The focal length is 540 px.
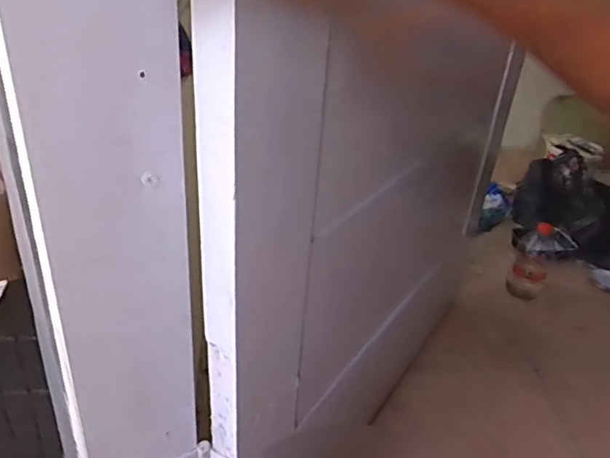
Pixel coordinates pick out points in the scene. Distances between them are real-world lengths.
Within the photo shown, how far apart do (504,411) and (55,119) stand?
0.946 metres

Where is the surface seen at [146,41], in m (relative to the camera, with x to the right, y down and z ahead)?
(-0.102, -0.121, 0.357)

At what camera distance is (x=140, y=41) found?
35.6 cm

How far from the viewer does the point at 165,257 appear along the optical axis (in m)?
0.453

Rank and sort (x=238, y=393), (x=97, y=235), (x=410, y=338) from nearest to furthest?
(x=97, y=235) < (x=238, y=393) < (x=410, y=338)

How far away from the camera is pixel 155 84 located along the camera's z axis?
14.79 inches

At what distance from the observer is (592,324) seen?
4.323ft

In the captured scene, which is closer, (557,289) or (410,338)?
(410,338)

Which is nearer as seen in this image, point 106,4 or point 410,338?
point 106,4

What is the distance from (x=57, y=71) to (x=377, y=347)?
89.0cm

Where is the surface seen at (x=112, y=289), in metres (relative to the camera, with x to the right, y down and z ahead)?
(-0.149, 0.047, 0.434)

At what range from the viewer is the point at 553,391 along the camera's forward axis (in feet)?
3.425

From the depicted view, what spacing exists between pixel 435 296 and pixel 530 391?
30.8 centimetres

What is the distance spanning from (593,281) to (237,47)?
134.5 cm

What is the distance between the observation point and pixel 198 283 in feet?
1.546

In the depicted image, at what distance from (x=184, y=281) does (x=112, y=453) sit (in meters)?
0.180

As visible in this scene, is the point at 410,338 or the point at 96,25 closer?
the point at 96,25

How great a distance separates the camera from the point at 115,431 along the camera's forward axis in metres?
0.506

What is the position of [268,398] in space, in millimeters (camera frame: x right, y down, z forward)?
(-37, 179, 581)

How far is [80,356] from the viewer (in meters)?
0.442

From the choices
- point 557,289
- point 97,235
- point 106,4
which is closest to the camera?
point 106,4

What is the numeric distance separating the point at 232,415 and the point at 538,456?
65.5cm

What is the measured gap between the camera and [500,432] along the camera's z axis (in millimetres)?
971
